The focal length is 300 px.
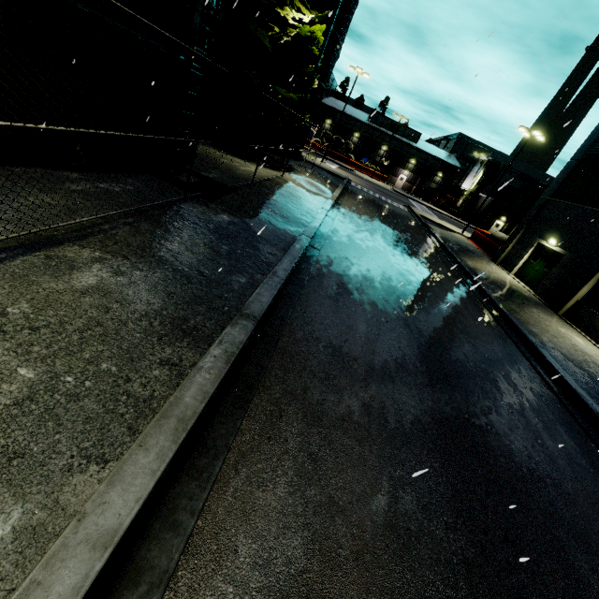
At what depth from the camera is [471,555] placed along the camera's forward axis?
3062 millimetres

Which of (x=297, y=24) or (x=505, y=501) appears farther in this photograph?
(x=297, y=24)

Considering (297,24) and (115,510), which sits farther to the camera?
(297,24)

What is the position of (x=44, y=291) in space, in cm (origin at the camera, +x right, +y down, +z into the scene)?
(-306, -10, 359)

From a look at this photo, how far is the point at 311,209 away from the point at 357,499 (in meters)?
12.9

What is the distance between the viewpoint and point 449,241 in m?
25.0

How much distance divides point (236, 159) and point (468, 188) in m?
53.0

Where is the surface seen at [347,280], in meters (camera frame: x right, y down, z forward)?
(1.30, -0.52, 8.05)

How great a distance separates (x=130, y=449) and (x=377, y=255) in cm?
1035

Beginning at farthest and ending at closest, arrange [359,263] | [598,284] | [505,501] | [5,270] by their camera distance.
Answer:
[598,284] > [359,263] > [505,501] > [5,270]

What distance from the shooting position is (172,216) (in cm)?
679

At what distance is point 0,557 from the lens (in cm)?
198

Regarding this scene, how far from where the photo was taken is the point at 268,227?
9.37 metres

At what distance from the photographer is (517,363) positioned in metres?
7.89

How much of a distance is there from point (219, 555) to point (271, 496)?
0.62 metres

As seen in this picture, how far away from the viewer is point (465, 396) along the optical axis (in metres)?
5.55

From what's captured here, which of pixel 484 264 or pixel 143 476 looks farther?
pixel 484 264

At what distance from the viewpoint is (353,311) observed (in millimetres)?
6637

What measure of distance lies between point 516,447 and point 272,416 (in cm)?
419

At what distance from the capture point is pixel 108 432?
2844 millimetres

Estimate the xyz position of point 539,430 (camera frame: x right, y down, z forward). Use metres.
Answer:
(4.48, 2.44, 5.59)

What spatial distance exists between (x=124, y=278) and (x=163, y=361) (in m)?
1.52

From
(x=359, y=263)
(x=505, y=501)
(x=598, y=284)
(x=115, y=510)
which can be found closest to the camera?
(x=115, y=510)
